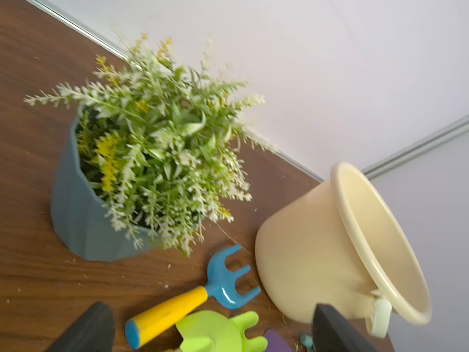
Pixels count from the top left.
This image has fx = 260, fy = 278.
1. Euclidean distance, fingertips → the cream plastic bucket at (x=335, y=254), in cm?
29.1
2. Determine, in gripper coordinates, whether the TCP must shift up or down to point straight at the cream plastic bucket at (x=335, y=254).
down
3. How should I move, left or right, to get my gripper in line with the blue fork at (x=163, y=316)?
left
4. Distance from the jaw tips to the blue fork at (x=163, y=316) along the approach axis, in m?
0.114
